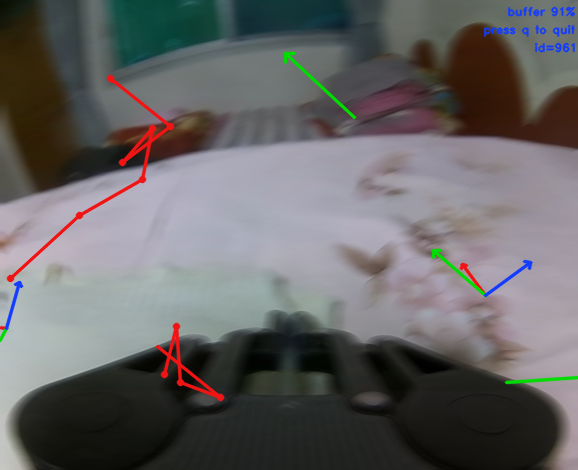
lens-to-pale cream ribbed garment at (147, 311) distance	18.2 centimeters
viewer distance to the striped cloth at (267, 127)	131.6 centimeters
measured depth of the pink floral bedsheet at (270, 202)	27.6 centimeters
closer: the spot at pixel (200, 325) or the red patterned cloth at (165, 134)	the spot at pixel (200, 325)
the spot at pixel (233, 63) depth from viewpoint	147.0 centimeters
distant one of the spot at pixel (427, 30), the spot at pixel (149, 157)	the spot at pixel (427, 30)
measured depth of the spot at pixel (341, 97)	120.8 centimeters
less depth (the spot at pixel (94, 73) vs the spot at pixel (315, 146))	the spot at pixel (315, 146)
